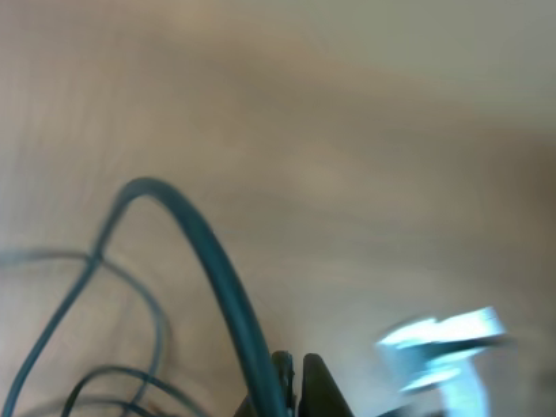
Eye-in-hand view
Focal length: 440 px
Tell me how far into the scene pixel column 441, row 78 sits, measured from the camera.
Depth: 20.3 in.
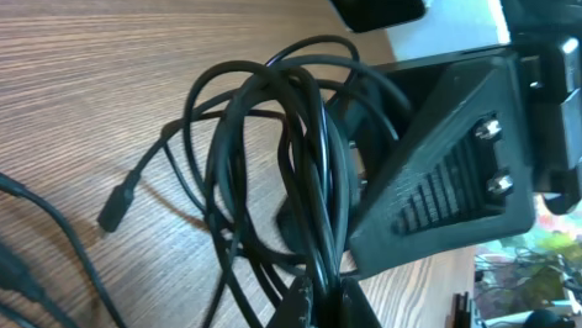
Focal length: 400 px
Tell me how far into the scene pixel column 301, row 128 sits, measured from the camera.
Depth: 4.1 in.
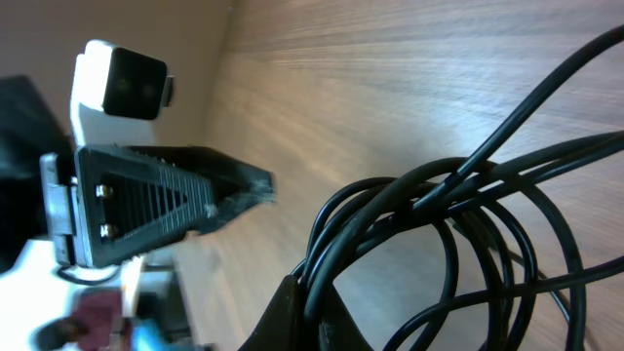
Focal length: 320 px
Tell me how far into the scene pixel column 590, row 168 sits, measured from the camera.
Depth: 5.9 in.
